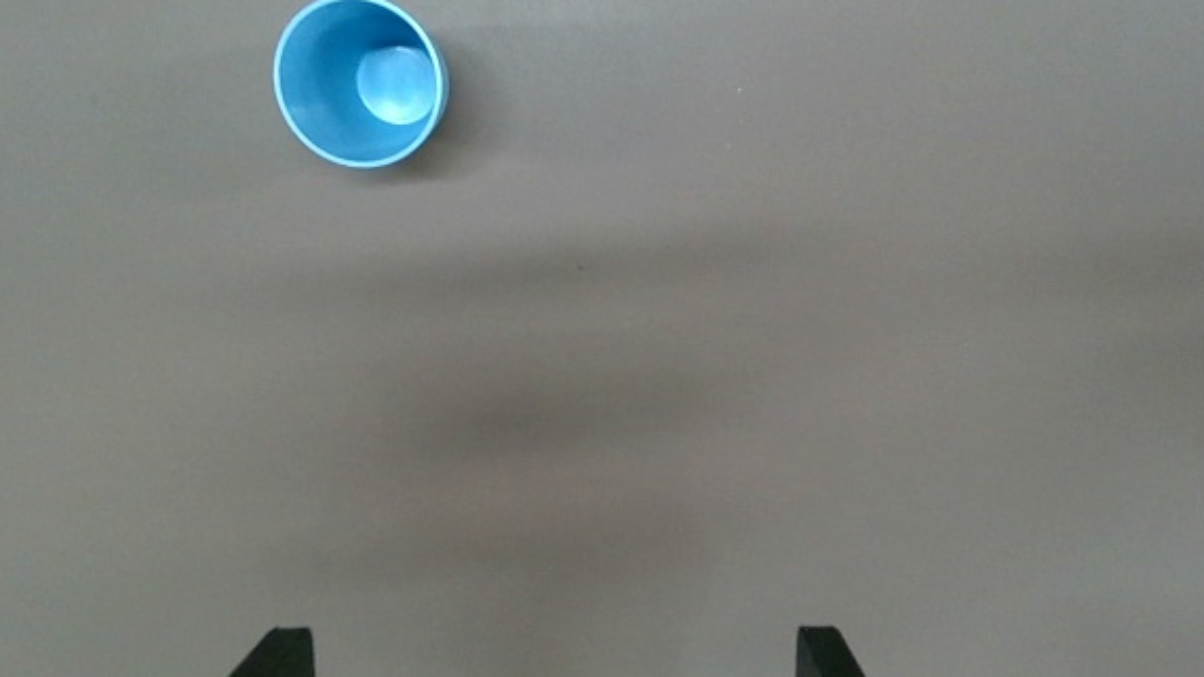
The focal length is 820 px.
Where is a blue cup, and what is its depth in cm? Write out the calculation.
Pixel: (363, 83)
Endpoints: (294, 17), (420, 144)
Apparent span = sqrt((420 - 294)**2 + (144 - 17)**2) = 179 px
Actual span ~ 9.8 cm
Depth = focal length * actual span / apparent span = 820 * 9.8 / 179 = 44.9 cm
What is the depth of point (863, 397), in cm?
55.8
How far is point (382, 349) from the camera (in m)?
0.525
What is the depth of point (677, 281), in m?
0.524
